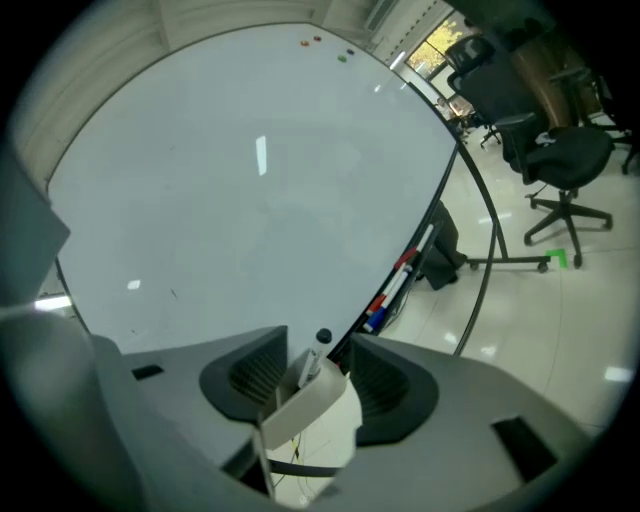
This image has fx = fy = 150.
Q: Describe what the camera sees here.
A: A gripper with black ribbed pads is in front of a large whiteboard on a wheeled stand, with a pale object between its jaws. Markers lie in the tray along the board's edge, and a few small coloured magnets are near its far end. Black office chairs stand on a shiny, light tiled floor to the right.
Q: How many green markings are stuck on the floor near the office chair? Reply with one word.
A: One
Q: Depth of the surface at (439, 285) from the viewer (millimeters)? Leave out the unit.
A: 966
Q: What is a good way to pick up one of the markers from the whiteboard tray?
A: Grip it gently around the middle of its barrel.
